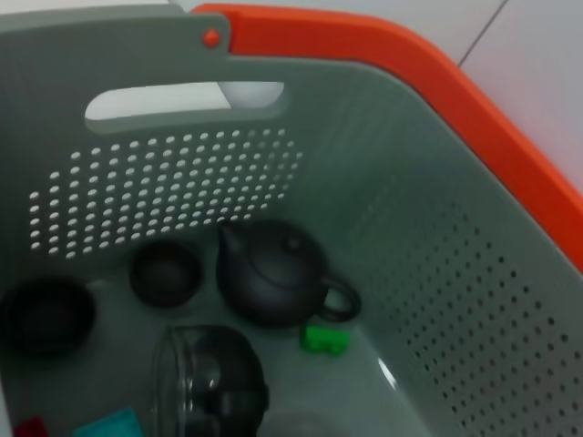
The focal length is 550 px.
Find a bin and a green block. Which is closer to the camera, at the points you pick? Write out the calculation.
Bin: pixel (437, 273), depth ≈ 34.4 cm
Green block: pixel (325, 339), depth ≈ 38.8 cm
Compare the depths: 34.4 < 38.8
Answer: bin
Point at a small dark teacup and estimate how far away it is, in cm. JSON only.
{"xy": [165, 271], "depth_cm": 36.4}
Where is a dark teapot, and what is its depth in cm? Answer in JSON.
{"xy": [273, 273], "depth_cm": 35.7}
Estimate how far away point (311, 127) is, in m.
0.347
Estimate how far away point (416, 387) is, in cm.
38.3
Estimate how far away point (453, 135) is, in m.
0.310
